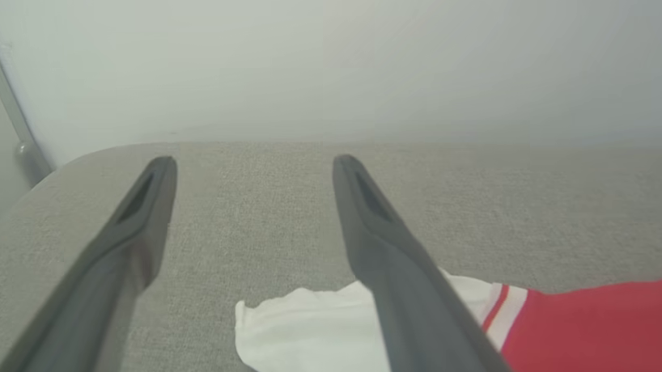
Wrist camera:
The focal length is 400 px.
**For this image, determine the depth of the point at 285,321. Answer in inches.**
around 9.8 inches

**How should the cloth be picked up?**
Pinch a fold and lift gently

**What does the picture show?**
Two dark gripper fingers reach over a grey surface toward a red and white piece of fabric, with a pale, plain backdrop behind.

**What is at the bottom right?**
Red fabric with white trim

